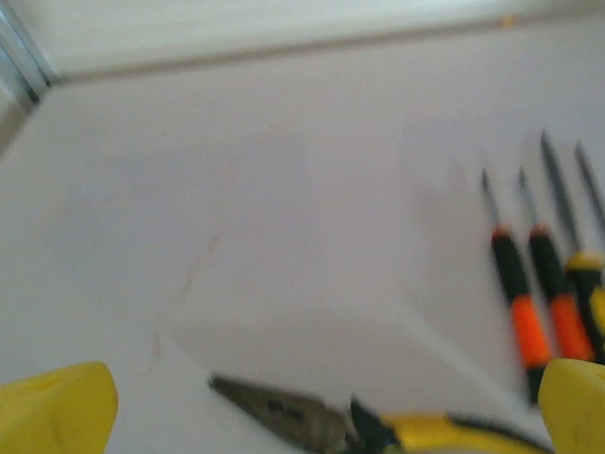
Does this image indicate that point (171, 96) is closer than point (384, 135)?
No

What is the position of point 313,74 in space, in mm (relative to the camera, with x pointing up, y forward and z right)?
(140, 388, 11)

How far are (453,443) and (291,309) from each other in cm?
10.1

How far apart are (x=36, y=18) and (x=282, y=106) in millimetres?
274

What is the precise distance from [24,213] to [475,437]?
329mm

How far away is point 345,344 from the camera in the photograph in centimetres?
21.2

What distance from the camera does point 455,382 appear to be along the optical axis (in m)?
0.191

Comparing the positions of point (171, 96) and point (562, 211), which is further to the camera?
point (171, 96)

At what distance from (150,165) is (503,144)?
0.859ft

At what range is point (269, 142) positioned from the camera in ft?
1.083

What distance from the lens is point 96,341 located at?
0.779 ft

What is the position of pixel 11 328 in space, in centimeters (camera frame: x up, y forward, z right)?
(-5.9, 25.3, -17.0)

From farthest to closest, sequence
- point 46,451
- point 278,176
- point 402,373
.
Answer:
point 278,176 → point 402,373 → point 46,451

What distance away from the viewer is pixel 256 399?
0.198 m

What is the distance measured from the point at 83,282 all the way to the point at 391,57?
0.313 metres

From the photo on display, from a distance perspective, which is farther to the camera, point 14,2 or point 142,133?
point 14,2

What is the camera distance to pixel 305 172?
0.988 ft

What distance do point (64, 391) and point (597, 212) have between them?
27.2 cm

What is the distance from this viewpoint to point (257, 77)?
398mm

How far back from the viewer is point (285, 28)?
422mm

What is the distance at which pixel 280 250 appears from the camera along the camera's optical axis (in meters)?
0.259

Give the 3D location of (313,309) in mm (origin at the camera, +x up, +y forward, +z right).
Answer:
(-44, 228, 6)

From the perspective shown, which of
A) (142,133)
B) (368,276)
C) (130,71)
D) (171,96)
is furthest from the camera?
(130,71)
